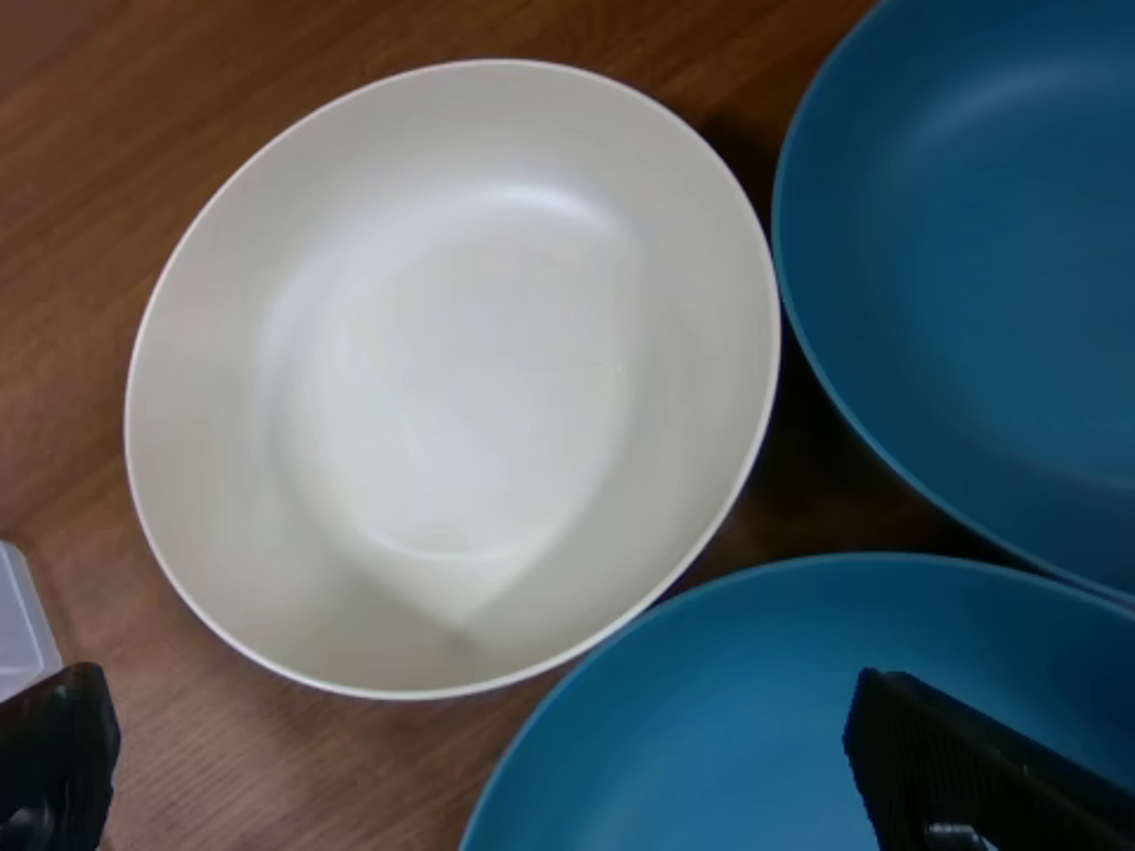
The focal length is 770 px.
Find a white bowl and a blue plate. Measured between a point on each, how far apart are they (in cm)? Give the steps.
White bowl: at (457, 346), depth ~ 27.7 cm
Blue plate: at (679, 752), depth ~ 20.6 cm
Difference in the image plane ~ 13.3 cm
Depth difference = 27.7 - 20.6 = 7.1 cm
Straight-line distance = sqrt(difference in the image plane**2 + depth difference**2) = sqrt(13.3**2 + 7.1**2) = 15.1 cm
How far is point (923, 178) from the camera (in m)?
0.249
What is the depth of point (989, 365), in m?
0.229
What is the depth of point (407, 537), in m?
0.258
